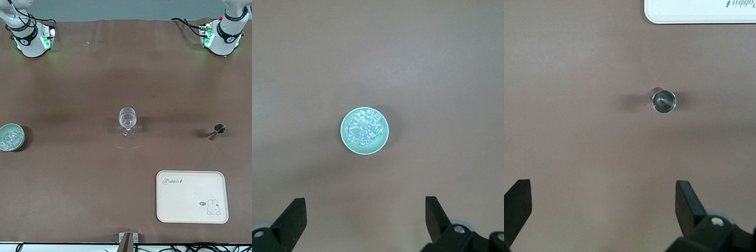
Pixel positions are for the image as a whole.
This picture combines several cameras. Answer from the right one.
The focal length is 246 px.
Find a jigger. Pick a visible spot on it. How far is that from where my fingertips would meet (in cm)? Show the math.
Where the fingertips would meet: at (603, 195), depth ≈ 16.4 cm
Jigger: at (663, 101), depth ≈ 50.0 cm
Ahead = object depth - fingertip depth = 50.0 - 16.4 = 33.6 cm
Right of the fingertips ≈ 10.1 cm
Down from the fingertips ≈ -6.5 cm
Distance = √(ahead² + right² + down²) = √(33.6² + 10.1² + (-6.5)²) = 35.7 cm
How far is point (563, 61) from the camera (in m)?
0.609
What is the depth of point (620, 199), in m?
0.652
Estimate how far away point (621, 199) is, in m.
0.652
